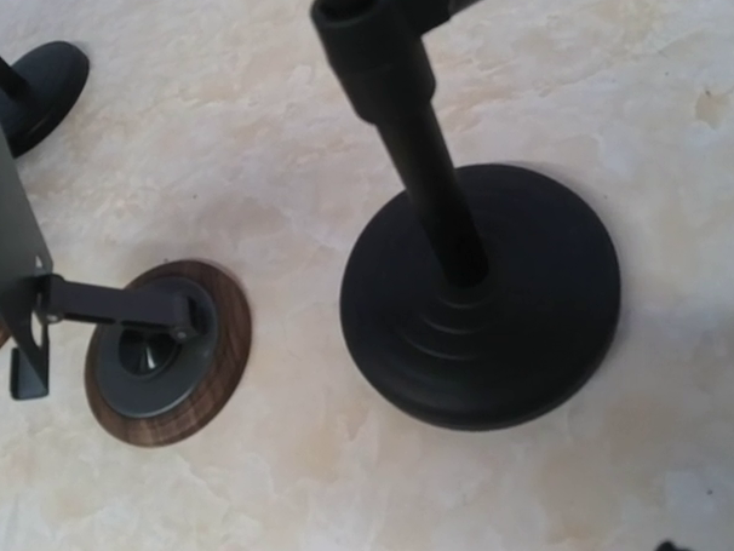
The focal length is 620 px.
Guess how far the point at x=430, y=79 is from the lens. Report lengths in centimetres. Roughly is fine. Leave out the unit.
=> 14
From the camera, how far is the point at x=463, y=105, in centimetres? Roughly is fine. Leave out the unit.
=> 30
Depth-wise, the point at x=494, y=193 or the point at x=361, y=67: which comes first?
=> point at x=361, y=67
